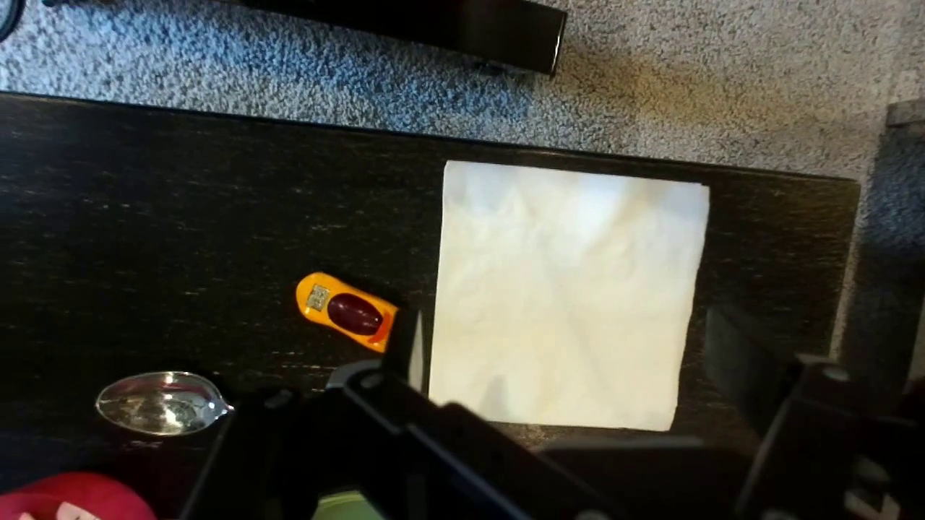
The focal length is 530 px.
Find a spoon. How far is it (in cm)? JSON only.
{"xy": [162, 404], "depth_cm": 33.1}
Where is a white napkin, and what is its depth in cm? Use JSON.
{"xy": [570, 288], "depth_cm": 33.7}
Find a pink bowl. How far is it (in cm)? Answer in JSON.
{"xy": [79, 494], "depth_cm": 32.0}
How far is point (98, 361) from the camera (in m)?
0.338
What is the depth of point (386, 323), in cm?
31.8
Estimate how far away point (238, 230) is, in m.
0.328
